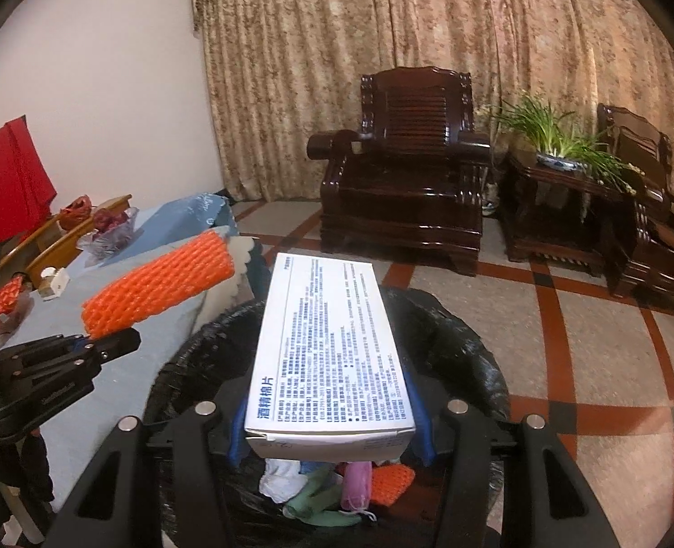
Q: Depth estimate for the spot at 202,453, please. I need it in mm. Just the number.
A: 52
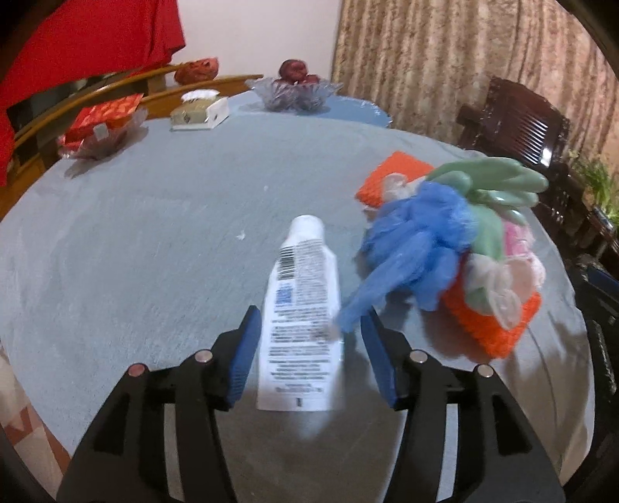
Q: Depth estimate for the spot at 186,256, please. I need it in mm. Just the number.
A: 174
